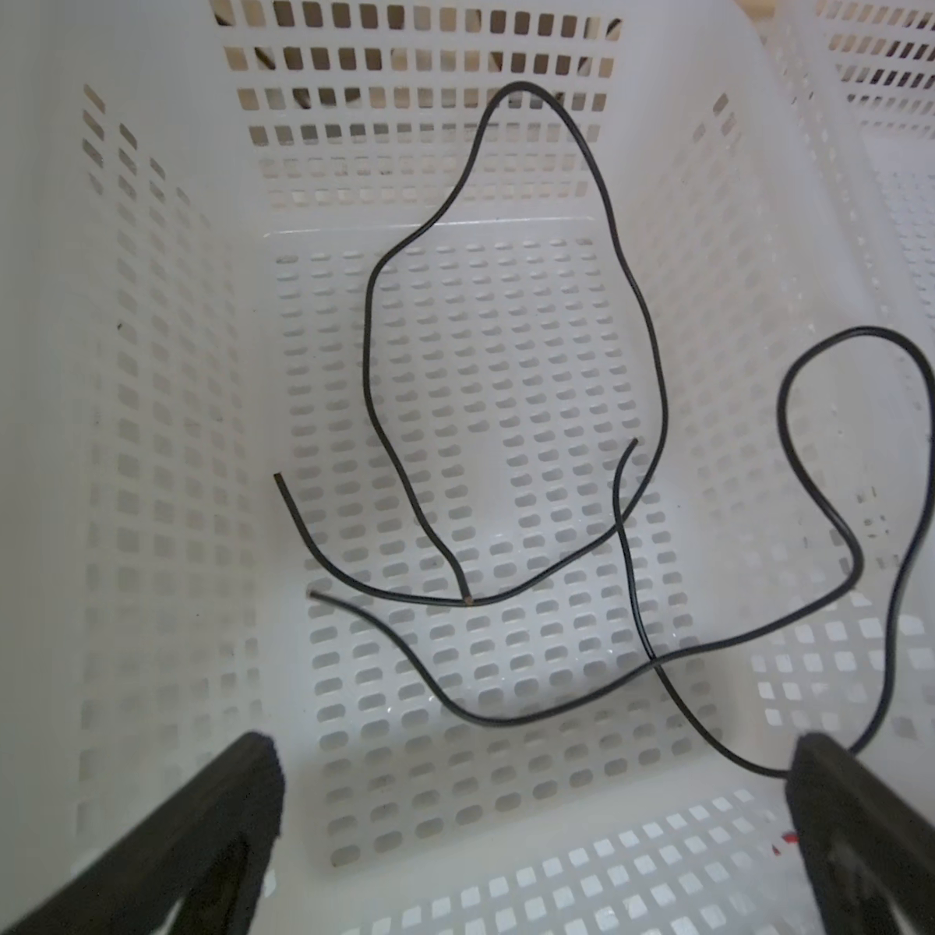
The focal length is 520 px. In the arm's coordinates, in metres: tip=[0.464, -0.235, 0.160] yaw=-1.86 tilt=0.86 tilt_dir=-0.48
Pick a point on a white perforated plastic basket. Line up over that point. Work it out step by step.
White perforated plastic basket: at (213, 150)
Going straight down, the gripper lands at: (462, 721)
Error right in the image: about -0.118 m
Error up in the image: about 0.209 m
Image right, in the arm's axes = (cos(yaw), sin(yaw)) = (cos(-1.86), sin(-1.86)) = (-0.285, -0.958)
Image up, in the arm's axes = (-sin(yaw), cos(yaw)) = (0.958, -0.285)
Move = error right * image right + error up * image up = -0.118 * (-0.285, -0.958) + 0.209 * (0.958, -0.285) = (0.234, 0.053) m
Target = tip + move = (0.464, -0.235) + (0.234, 0.053) = (0.698, -0.182) m
Length of the move = sqrt(0.234^2 + 0.053^2) = 0.240 m
Lined up before moving (within 0.02 m)? 0.240 >= 0.02, so no
